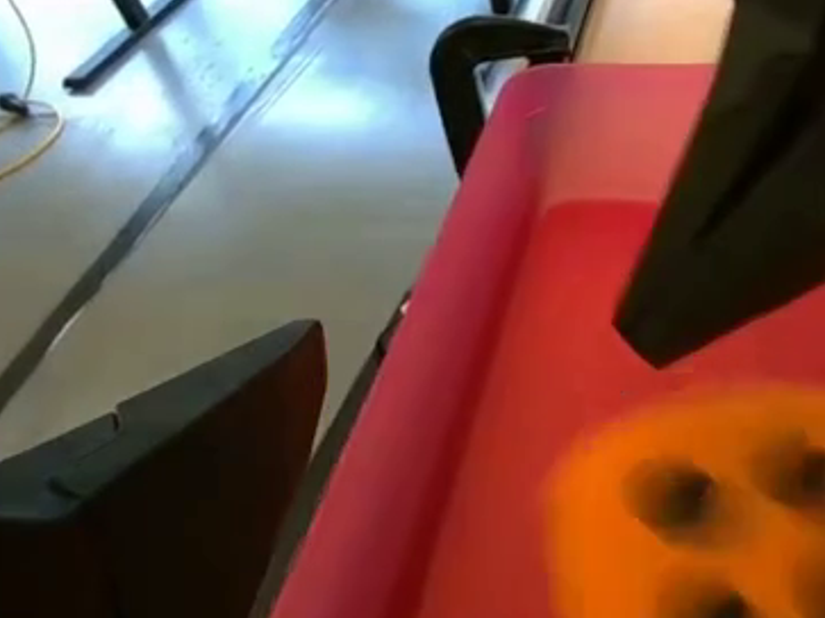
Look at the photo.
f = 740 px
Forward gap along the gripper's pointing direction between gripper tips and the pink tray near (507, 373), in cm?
The forward distance from the fingertips along the gripper's pointing direction to the pink tray near (507, 373) is 14.5 centimetres.

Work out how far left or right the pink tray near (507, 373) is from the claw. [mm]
Lining my fingers up with the pink tray near (507, 373) takes a sideways move of 15 millimetres to the left.

